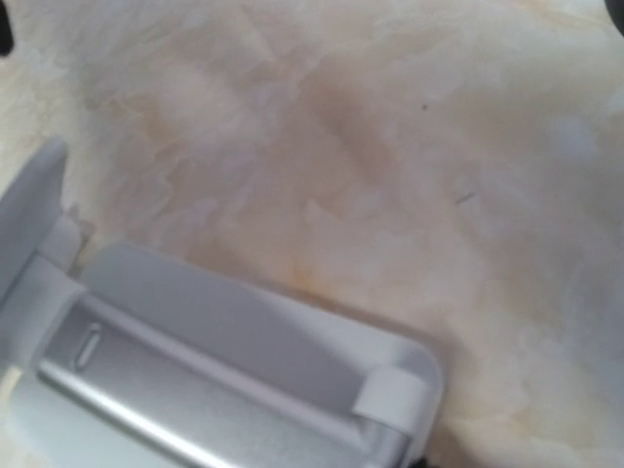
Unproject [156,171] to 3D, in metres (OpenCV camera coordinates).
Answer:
(-0.053, -0.022, 0.171)

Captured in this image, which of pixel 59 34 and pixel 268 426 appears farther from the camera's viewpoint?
pixel 59 34

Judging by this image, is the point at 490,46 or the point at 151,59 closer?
the point at 490,46

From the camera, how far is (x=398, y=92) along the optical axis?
6.17 inches

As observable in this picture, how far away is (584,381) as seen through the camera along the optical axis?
9.7 centimetres

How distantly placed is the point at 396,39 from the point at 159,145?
9.5cm

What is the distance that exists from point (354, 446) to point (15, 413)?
0.347ft

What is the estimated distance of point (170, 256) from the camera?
0.148m

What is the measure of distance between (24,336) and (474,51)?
0.154 meters

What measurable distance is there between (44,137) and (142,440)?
6.78 inches

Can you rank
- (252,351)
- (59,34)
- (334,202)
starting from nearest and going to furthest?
(252,351) < (334,202) < (59,34)

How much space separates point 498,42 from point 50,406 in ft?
0.586

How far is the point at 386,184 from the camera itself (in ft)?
0.457

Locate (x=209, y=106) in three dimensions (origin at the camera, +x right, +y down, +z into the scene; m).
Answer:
(-0.037, -0.048, 0.181)

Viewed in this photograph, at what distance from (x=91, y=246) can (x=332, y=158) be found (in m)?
0.087

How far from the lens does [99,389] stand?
0.280 ft

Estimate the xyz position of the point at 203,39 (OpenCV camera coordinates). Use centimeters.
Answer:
(-4.6, -8.5, 20.8)

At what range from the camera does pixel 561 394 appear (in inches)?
3.83

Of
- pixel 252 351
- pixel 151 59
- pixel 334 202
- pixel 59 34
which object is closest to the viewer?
pixel 252 351

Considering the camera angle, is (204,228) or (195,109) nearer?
(204,228)

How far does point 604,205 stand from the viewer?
11.6cm

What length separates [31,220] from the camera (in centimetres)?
8.9

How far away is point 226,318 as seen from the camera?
12.7 cm
